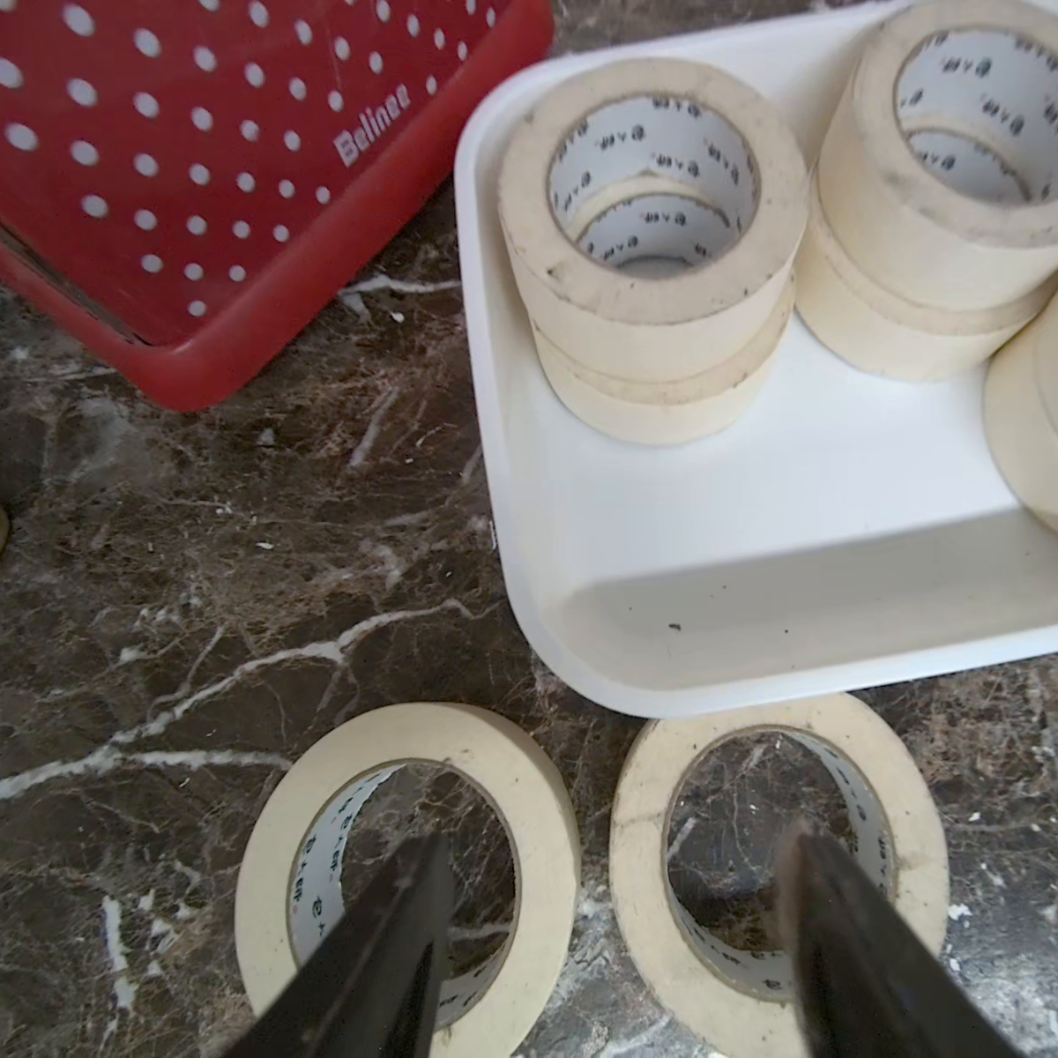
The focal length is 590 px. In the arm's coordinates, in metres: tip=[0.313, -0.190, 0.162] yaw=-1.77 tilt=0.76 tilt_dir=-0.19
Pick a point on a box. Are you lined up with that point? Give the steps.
Box: at (739, 587)
Spot straight below the gripper: (621, 784)
Offset right in the image ≈ 0.052 m
Offset up in the image ≈ 0.072 m
Image right, in the arm's axes = (cos(yaw), sin(yaw)) = (cos(-1.77), sin(-1.77)) = (-0.198, -0.980)
Image up, in the arm's axes = (-sin(yaw), cos(yaw)) = (0.980, -0.198)
Move = offset right × image right + offset up × image up = 0.052 × (-0.198, -0.980) + 0.072 × (0.980, -0.198) = (0.060, -0.065) m
New position = tip + move = (0.313, -0.190) + (0.060, -0.065) = (0.373, -0.255) m
Distance to move = √(0.060² + (-0.065)²) = 0.088 m
Lined up (within 0.02 m)? 0.088 ≥ 0.02, so no
